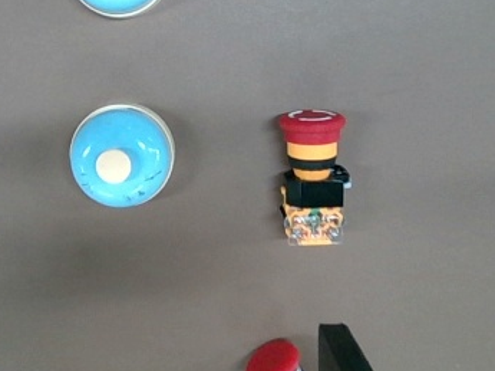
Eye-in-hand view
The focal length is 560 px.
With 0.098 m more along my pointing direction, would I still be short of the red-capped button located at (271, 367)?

yep

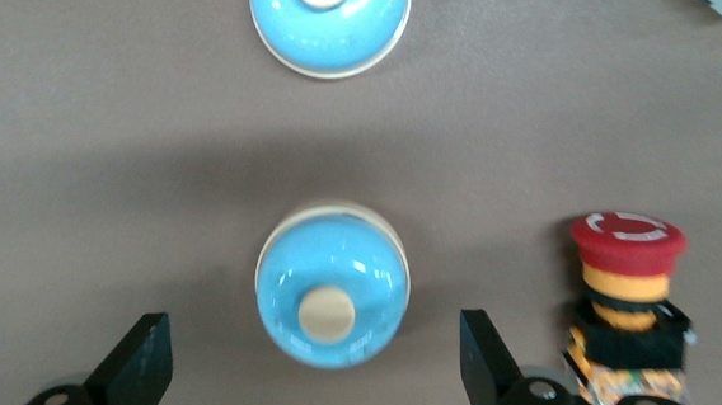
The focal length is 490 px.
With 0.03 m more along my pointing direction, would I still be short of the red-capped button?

nope

